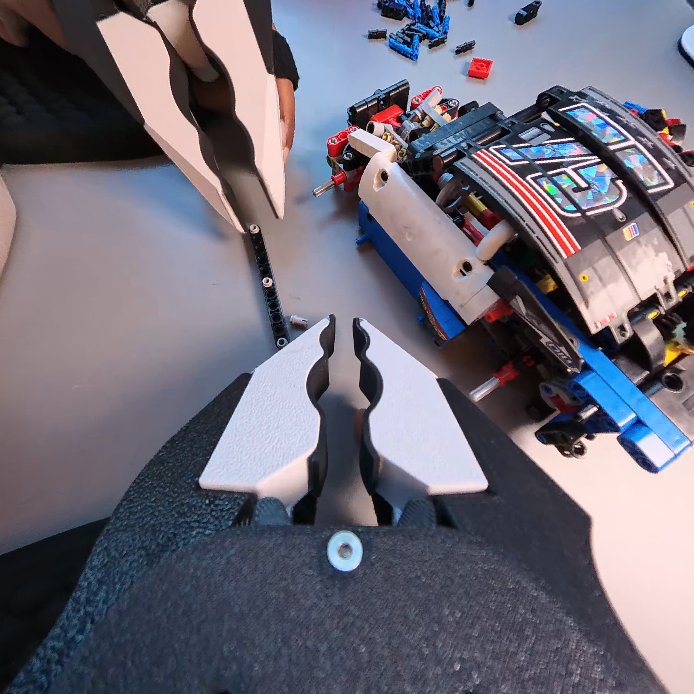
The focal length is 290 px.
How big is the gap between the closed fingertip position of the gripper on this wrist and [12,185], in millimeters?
275

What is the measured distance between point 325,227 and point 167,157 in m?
0.14

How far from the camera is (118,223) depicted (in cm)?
20.1

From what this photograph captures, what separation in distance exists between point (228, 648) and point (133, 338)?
0.589ft

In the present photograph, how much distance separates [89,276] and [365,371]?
0.20m

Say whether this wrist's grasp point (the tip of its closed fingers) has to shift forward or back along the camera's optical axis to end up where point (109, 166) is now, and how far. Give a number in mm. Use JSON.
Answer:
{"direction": "forward", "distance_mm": 65}

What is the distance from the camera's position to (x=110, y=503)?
0.476 feet

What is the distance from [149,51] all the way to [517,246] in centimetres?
19.4

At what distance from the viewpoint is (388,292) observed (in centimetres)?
17.8

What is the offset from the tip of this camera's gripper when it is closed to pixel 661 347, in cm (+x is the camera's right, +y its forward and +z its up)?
(11.5, -4.7, -1.4)

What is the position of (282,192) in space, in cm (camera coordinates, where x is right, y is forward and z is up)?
(-3.6, 16.4, 8.7)

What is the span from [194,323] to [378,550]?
16.6 centimetres

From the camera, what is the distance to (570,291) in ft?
0.33

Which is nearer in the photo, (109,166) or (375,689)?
(375,689)

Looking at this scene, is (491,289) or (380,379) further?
(491,289)

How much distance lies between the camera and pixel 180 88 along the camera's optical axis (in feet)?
0.48

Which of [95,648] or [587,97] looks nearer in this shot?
[95,648]

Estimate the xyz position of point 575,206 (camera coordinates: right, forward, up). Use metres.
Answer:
(0.084, 0.107, 0.052)

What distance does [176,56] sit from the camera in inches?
5.59

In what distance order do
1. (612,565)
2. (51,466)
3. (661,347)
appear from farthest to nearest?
(51,466) → (612,565) → (661,347)

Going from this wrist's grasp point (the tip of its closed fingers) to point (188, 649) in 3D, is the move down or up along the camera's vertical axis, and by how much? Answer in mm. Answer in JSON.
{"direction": "down", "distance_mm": 56}

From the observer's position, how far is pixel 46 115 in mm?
210

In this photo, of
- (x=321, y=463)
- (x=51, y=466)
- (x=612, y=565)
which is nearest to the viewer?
(x=321, y=463)

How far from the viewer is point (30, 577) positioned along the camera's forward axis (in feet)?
0.39

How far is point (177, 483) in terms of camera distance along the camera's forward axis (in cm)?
6.4

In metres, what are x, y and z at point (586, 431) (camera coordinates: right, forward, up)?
(0.097, 0.118, -0.034)

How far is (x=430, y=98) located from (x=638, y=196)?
12.7cm
